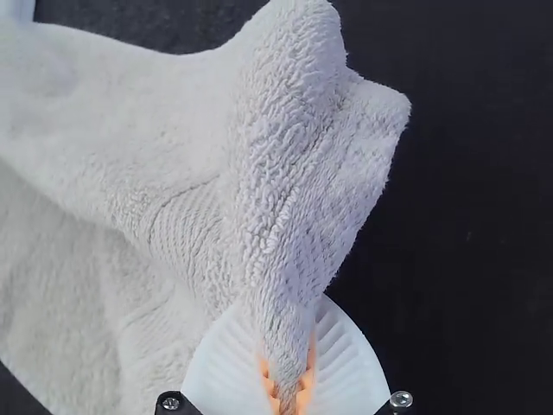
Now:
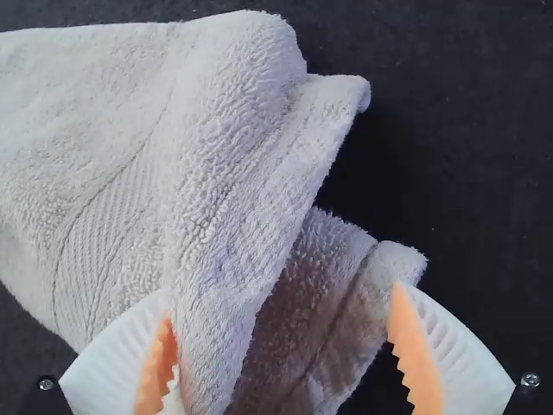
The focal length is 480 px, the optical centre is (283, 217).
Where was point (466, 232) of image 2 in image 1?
out of view
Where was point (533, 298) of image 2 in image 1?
out of view
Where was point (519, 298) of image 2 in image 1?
out of view
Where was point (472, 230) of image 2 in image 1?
out of view
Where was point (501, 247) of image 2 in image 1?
out of view
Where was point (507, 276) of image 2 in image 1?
out of view
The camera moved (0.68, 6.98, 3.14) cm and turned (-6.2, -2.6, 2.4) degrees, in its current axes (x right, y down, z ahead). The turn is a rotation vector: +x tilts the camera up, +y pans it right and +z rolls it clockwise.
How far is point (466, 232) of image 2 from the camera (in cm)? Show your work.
Same point in image 1: out of view, so can't triangulate
Estimated depth ~ 14.6 cm
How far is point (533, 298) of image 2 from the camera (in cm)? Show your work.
Same point in image 1: out of view, so can't triangulate
Estimated depth ~ 13.6 cm
